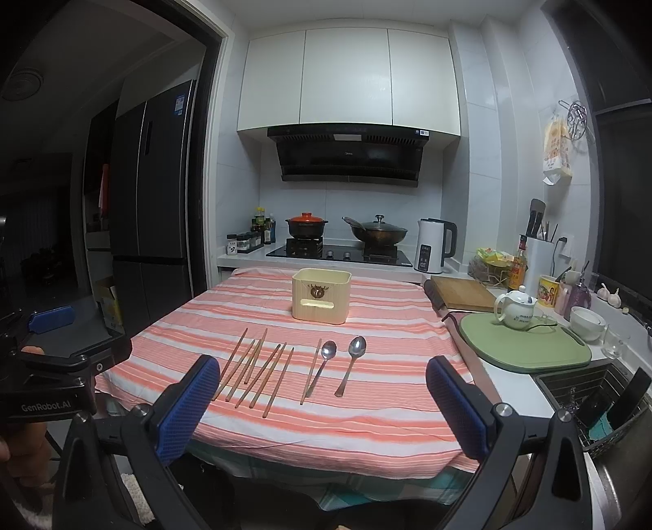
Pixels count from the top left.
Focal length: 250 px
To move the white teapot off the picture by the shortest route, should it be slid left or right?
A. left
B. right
B

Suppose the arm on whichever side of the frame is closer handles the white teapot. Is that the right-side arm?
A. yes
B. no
A

